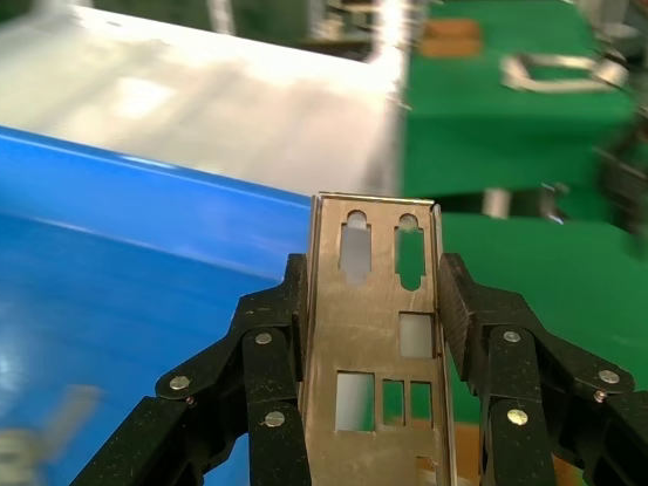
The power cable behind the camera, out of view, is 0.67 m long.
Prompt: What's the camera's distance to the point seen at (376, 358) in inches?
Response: 5.9 in

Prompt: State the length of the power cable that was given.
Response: The power cable is 0.67 m long.

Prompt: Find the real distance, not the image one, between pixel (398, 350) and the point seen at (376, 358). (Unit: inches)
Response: 0.3 in

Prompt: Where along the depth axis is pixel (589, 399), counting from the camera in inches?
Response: 3.9 in

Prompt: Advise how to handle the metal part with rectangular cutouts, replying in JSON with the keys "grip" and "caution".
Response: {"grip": "Hold it by its two long sides with even, moderate pressure", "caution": "Avoid bending the thin metal or touching edges that may be sharp"}

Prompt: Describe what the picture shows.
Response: A black two-fingered gripper holds a metal piece with several cutouts in front of a blurred background with a blue bin-like container, a whitish container and green surfaces.

